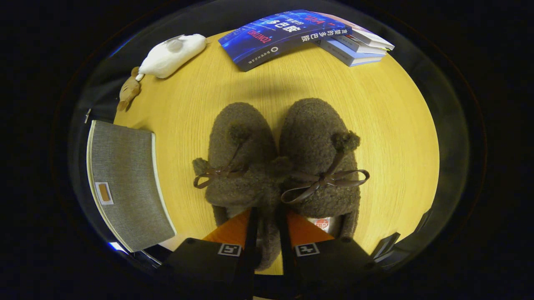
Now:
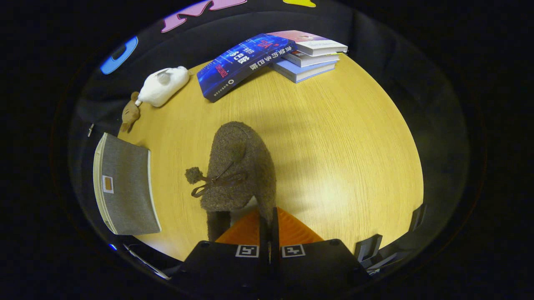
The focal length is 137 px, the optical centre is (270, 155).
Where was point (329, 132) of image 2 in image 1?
[386, 130]
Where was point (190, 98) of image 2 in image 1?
[208, 66]
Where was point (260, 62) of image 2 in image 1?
[313, 36]
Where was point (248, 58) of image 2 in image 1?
[298, 28]
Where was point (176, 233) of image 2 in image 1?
[194, 235]
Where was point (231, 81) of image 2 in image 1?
[275, 48]
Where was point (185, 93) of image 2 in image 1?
[200, 61]
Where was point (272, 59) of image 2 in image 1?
[325, 36]
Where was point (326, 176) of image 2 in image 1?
[379, 178]
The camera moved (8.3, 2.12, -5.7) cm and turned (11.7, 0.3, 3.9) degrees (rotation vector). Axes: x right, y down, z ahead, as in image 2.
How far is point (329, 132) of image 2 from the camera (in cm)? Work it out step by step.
Same point in image 1: (386, 130)
Lens distortion: too large to triangulate
Estimated depth ≈ 22.8 cm
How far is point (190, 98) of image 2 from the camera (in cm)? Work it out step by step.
Same point in image 1: (208, 66)
Lens distortion: too large to triangulate
Estimated depth ≈ 32.2 cm
